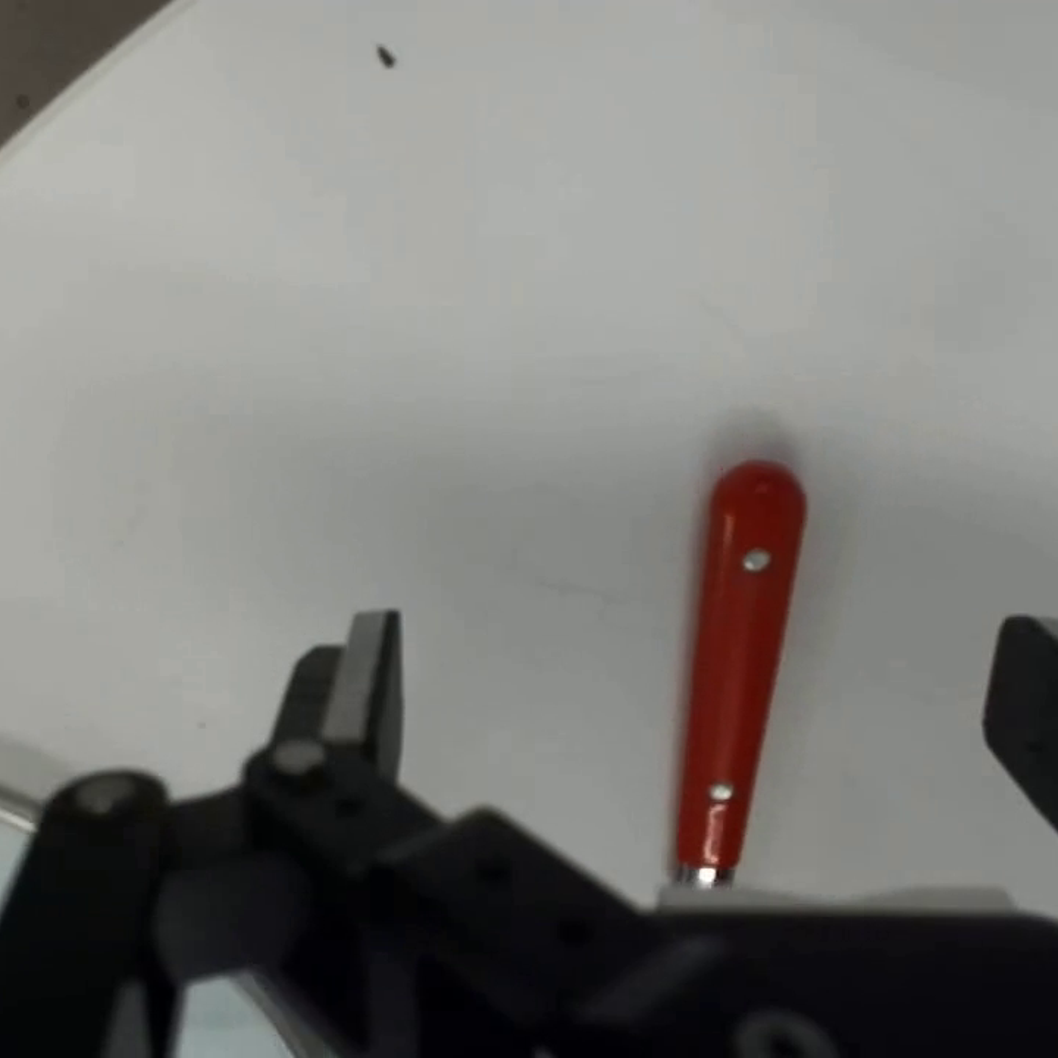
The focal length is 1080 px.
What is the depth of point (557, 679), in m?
0.220
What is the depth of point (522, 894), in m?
0.090
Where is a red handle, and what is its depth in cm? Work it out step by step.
Position in the image: (758, 504)
Endpoints: (692, 666), (775, 677)
Apparent size = sqrt((775 - 692)**2 + (677 - 666)**2) = 84 px
True size ~ 1.6 cm
Depth = focal length * true size / apparent size = 1080 * 1.6 / 84 = 20.6 cm
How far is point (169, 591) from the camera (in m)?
0.218
